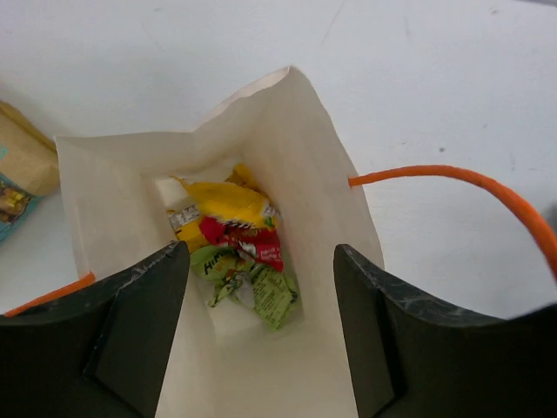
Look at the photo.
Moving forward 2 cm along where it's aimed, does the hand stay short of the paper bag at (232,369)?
no
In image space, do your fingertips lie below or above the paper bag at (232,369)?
The fingertips appear above the paper bag at (232,369) in the picture.
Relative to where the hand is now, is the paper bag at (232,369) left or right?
My answer: left.
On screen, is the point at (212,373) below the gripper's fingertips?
Yes.
